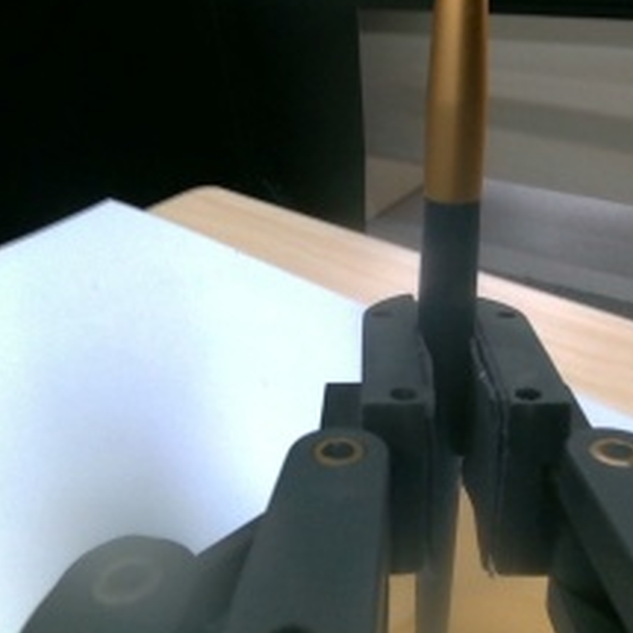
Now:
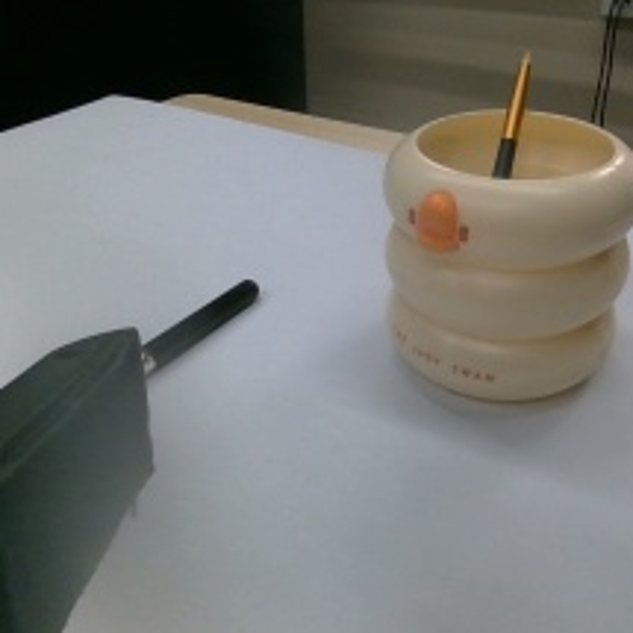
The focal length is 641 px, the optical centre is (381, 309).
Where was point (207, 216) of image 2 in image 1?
[145, 436]
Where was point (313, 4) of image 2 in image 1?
[371, 41]
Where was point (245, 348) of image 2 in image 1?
out of view
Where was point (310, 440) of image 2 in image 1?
out of view
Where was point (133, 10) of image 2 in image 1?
[169, 74]
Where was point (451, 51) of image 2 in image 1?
[524, 88]
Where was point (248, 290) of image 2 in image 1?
out of view
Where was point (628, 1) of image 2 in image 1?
out of view
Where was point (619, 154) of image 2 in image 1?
out of view
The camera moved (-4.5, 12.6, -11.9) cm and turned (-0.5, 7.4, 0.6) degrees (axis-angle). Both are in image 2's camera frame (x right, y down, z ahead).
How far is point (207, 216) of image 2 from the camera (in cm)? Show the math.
Match in image 1: (145, 436)
Lens distortion: small
Corrected for the turn = (145, 436) rotated by (0.5, -7.4, -0.6) degrees = (48, 441)
Disparity in y = 441 - 216 = 225 px
Pixels from centre = 441 - 309 = 132 px
Depth = (focal length * move down - pixels from centre * move ahead) / disparity = (641 * 12.6 - 132 * (-11.9)) / 225 = (8076.6 - (-1570.8)) / 225 = 9647.4 / 225 = 42.9 cm
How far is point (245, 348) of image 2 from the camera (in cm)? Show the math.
Match in image 1: out of view, so can't triangulate
Estimated depth ~ 30.7 cm
